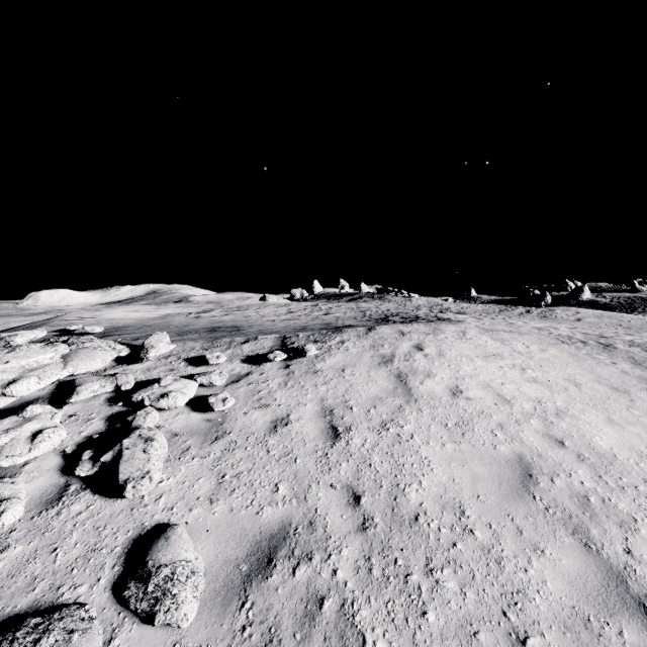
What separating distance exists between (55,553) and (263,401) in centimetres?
369

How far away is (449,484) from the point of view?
4.84 metres

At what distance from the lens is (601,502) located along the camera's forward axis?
4660 mm

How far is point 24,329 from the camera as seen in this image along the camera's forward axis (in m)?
15.5

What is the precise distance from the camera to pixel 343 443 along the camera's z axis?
5.62 m

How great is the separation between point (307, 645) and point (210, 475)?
2.52m

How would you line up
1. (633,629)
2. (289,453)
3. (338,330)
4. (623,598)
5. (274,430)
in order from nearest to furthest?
(633,629) < (623,598) < (289,453) < (274,430) < (338,330)

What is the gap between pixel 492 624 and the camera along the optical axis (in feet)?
10.4

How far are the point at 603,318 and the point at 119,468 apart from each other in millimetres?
35213

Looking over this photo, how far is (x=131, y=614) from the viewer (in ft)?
10.5

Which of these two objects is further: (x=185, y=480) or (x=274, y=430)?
(x=274, y=430)

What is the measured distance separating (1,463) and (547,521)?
7.72 m

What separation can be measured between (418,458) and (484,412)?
2286mm

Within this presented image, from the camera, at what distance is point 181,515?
4238 millimetres

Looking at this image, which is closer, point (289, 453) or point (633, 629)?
point (633, 629)

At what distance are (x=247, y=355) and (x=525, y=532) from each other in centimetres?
689

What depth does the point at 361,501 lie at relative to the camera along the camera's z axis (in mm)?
4496

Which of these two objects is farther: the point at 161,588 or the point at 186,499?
the point at 186,499

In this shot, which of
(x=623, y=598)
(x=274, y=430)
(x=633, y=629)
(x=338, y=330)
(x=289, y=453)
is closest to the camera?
(x=633, y=629)

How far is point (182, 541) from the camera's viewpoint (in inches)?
149

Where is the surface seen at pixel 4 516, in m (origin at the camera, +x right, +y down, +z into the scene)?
(-3.85, 2.32, 3.90)

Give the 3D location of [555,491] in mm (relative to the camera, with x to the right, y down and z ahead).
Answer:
(3451, 2504, 4812)

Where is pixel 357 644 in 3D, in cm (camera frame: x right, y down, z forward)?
(32, 301, 303)
